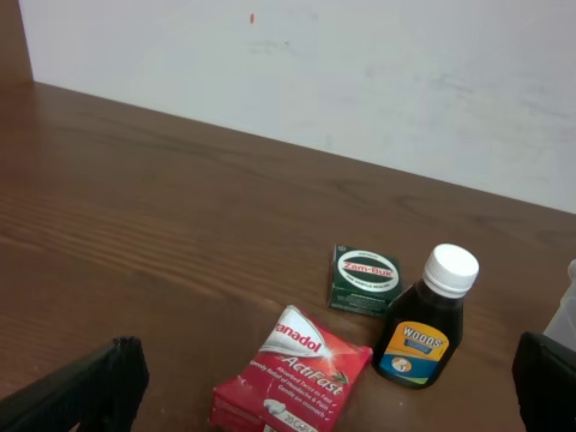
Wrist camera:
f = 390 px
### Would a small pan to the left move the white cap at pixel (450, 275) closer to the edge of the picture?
Yes.

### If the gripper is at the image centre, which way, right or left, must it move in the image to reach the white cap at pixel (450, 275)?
Right.

